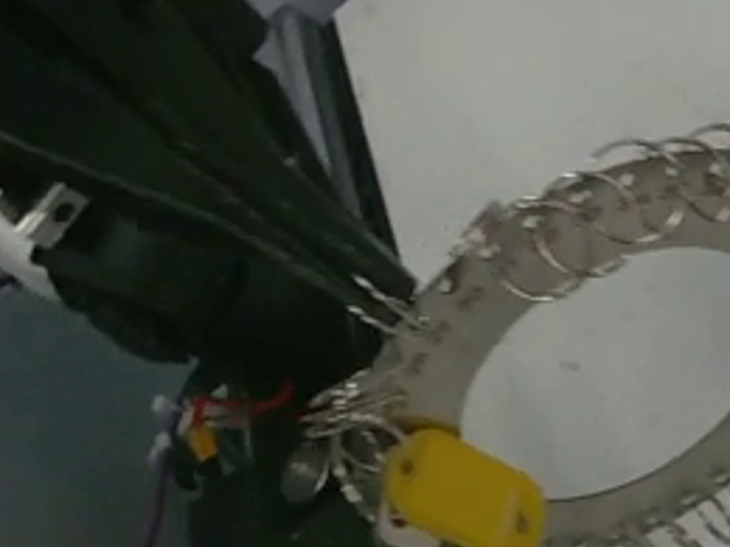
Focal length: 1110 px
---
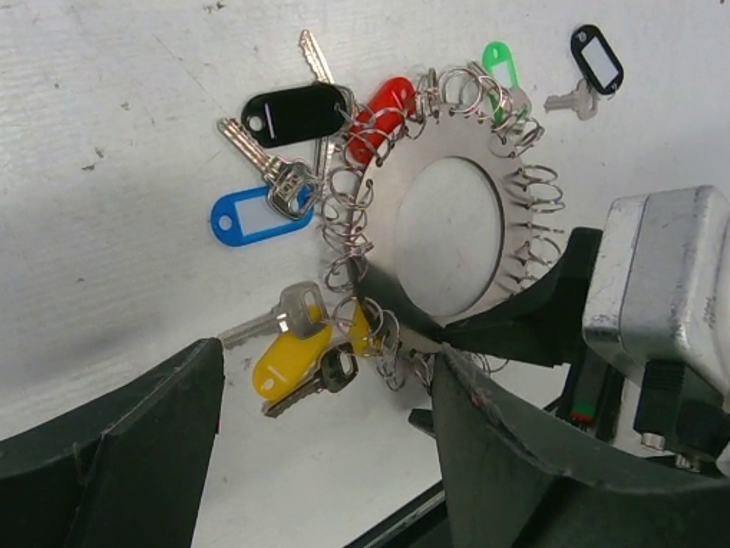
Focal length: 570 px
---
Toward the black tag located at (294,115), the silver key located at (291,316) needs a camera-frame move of 0.3 centimetres to the right, 8.6 centimetres up and 1.7 centimetres back.
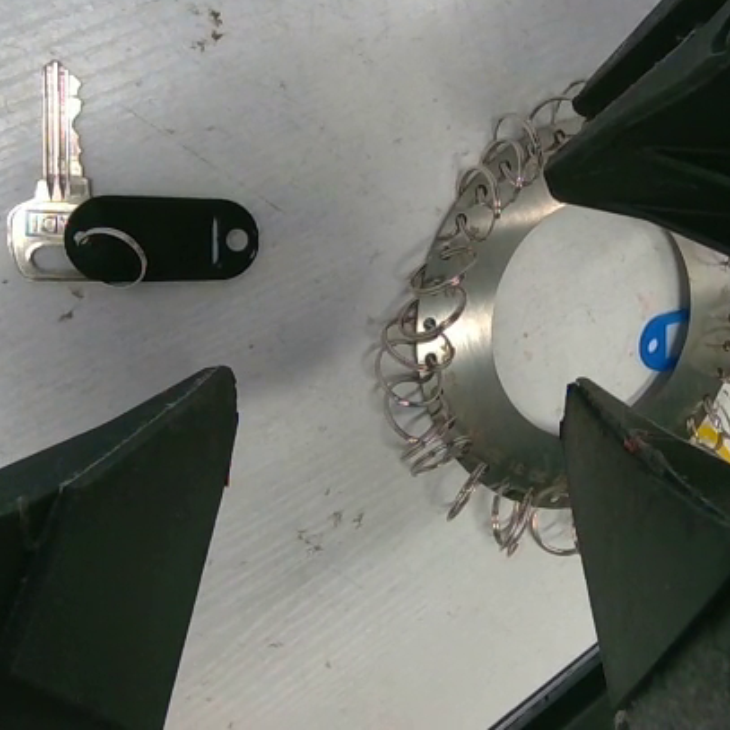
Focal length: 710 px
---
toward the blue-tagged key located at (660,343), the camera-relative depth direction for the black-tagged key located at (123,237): farther
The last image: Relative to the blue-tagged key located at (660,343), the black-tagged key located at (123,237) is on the left in the image.
